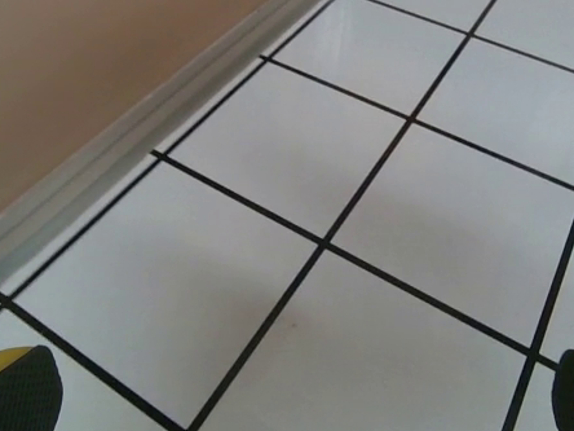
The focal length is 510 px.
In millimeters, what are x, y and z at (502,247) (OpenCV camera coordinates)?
(102, 15, 239)

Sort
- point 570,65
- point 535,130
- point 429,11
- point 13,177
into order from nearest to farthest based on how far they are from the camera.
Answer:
point 13,177
point 535,130
point 570,65
point 429,11

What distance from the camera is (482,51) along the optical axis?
0.328 meters

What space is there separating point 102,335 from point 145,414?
1.51 inches

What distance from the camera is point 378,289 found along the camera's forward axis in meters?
0.226

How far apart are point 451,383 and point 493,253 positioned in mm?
68

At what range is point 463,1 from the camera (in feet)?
1.190

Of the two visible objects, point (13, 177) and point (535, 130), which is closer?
point (13, 177)

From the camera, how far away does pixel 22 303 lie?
0.727 ft

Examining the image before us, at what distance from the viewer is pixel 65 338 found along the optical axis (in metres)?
0.213

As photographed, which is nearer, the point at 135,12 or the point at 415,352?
the point at 415,352

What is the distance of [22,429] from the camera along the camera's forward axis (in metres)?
0.087

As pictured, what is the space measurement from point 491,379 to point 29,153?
0.804 ft

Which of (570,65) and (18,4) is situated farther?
(570,65)

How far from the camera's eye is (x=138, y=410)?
196 mm

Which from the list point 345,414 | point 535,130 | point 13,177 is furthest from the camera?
point 535,130

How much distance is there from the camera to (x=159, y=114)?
28.8cm

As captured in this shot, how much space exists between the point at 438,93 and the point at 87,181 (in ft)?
0.674

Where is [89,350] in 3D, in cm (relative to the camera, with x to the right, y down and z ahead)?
(-7.9, 5.4, 21.0)

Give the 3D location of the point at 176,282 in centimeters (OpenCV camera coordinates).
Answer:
(-4.8, 2.9, 22.8)

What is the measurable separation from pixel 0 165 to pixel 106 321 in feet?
0.345

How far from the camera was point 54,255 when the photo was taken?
23.6 cm

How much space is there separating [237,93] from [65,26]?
0.321ft
